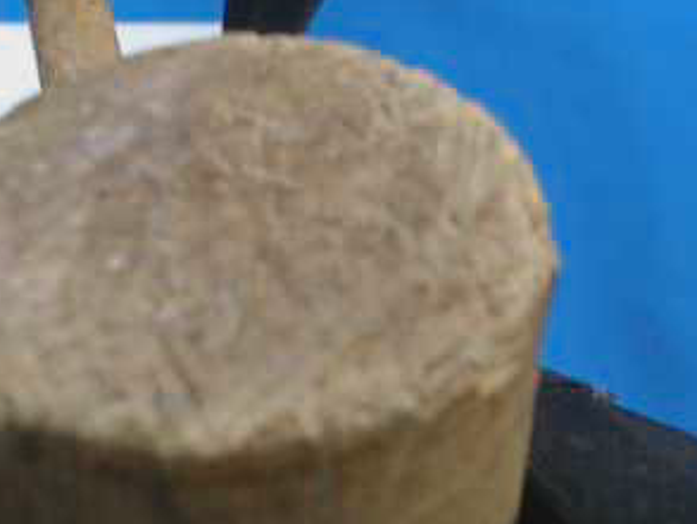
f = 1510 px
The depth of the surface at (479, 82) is 56.2 centimetres.
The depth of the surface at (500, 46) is 57.8 centimetres.
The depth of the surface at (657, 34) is 58.9 centimetres.
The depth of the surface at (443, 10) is 59.4 centimetres.
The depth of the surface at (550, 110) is 55.1 centimetres.
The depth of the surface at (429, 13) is 59.2 centimetres.
